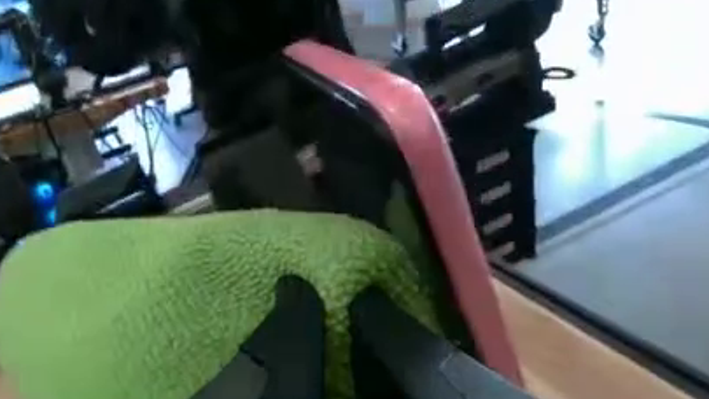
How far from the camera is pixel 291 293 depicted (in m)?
0.10

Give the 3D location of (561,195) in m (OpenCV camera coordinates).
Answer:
(0.780, -0.015, 2.287)

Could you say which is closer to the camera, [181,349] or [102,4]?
[181,349]

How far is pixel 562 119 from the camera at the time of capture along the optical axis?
9.350 ft

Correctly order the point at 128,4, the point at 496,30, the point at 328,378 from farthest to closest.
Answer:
1. the point at 496,30
2. the point at 128,4
3. the point at 328,378

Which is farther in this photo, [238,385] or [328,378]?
[328,378]

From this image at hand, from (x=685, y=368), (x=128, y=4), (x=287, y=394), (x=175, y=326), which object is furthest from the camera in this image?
(x=685, y=368)

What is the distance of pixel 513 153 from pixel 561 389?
396mm

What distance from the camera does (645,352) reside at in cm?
36.4

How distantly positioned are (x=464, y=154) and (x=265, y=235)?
1.963 ft

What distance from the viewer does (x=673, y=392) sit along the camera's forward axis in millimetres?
335

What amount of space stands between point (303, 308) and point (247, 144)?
4.49 inches

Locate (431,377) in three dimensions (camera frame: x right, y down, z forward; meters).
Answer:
(0.009, 0.021, 0.069)

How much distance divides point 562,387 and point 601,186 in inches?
82.69

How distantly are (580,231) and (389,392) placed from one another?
84.85 inches

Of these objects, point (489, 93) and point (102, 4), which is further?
point (489, 93)

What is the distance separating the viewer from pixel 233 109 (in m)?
0.20

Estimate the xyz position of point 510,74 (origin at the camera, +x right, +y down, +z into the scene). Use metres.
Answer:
(0.175, -0.143, 0.679)

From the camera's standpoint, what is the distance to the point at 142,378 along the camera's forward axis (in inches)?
4.38

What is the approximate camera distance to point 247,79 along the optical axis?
20.2cm

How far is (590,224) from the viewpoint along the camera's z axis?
210.0 cm

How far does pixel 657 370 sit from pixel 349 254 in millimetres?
320

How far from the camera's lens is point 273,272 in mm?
103
